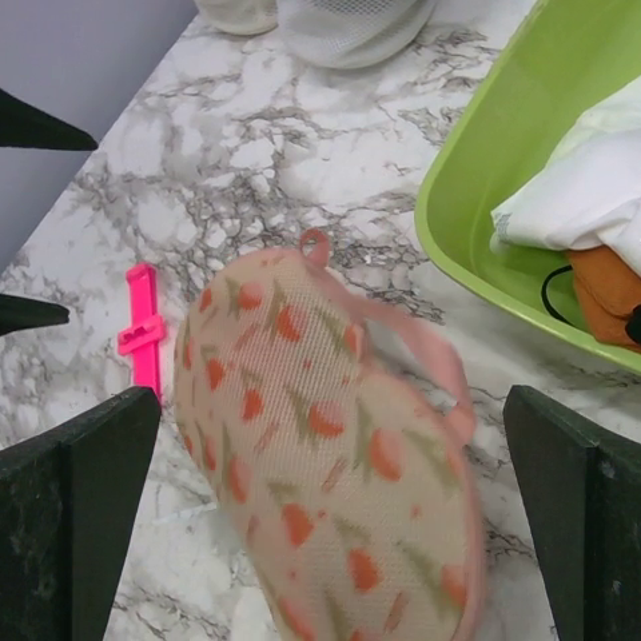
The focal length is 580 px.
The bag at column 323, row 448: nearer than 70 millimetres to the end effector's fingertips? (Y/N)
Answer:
N
